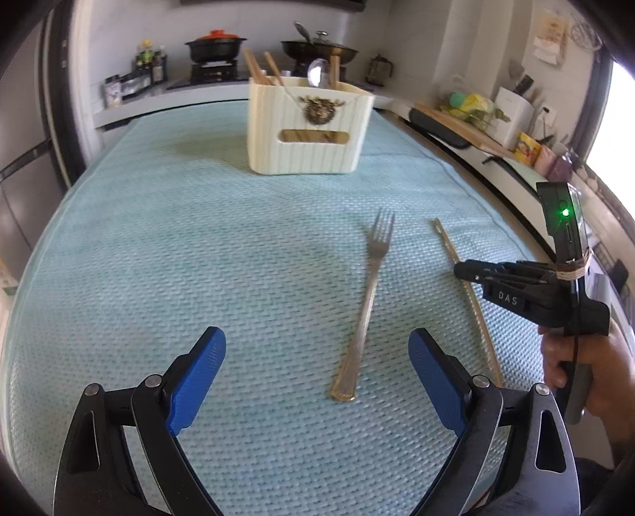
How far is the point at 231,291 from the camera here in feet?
0.615

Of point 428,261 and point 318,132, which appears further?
point 318,132

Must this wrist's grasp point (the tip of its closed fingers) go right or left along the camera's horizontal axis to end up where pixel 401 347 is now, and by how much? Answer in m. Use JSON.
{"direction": "right", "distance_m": 0.067}

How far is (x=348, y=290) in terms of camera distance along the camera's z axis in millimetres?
203

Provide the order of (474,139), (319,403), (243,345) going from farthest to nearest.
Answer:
(474,139), (243,345), (319,403)

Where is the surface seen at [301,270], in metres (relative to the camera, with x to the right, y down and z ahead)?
(-0.013, 0.006, 0.212)

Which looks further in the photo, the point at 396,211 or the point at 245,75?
the point at 245,75

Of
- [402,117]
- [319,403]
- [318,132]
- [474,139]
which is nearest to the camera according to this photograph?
[319,403]

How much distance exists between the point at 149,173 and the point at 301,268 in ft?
0.939

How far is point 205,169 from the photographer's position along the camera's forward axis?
1.003 ft

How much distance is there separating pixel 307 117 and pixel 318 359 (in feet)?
0.854

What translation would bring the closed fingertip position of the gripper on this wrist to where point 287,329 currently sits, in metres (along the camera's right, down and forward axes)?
(-0.020, 0.013, 0.043)

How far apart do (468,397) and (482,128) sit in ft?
3.551

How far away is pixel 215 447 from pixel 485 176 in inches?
24.96

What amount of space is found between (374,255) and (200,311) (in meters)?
0.166

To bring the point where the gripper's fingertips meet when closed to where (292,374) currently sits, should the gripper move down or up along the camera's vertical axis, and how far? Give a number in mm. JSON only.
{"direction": "down", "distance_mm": 39}

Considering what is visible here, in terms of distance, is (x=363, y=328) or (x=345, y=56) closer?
(x=363, y=328)

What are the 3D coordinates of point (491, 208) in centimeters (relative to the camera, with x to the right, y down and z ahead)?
(33.6, -10.5, 37.3)

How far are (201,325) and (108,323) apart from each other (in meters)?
0.089

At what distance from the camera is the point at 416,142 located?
0.534 m

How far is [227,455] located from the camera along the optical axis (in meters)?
0.106

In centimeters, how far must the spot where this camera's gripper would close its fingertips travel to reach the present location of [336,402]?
5.8

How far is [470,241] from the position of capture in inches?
11.17

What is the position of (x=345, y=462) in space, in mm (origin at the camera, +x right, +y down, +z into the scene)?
(18, 122, 113)

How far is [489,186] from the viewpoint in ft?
1.454

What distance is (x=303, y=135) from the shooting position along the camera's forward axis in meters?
0.280

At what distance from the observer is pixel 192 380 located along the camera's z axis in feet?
0.243
